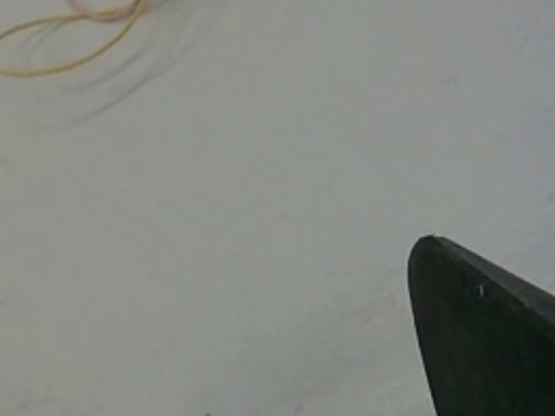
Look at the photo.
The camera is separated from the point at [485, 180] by 38.5 centimeters.
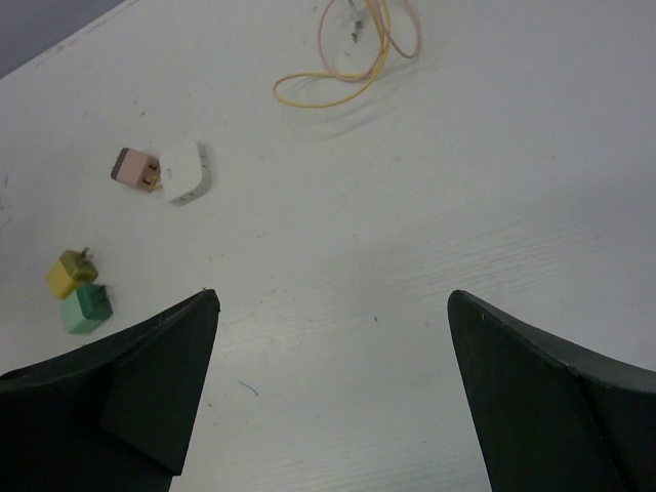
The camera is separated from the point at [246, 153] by 43.1 centimeters.
